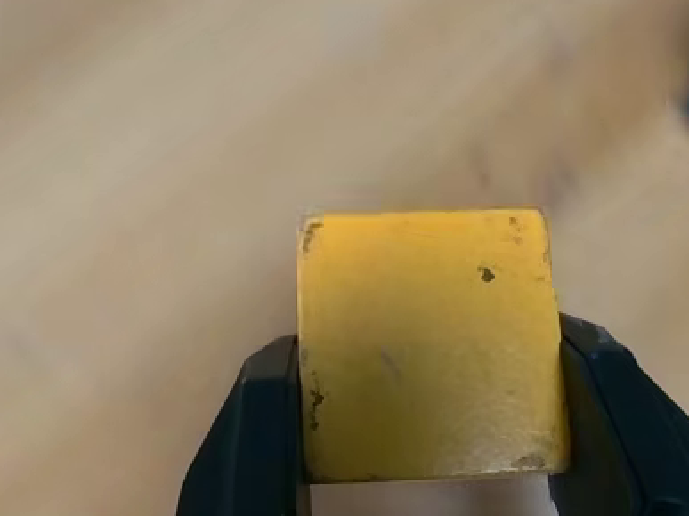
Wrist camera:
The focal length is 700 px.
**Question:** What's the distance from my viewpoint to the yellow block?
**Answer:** 10.2 centimeters

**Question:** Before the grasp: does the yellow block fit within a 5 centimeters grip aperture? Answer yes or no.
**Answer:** yes

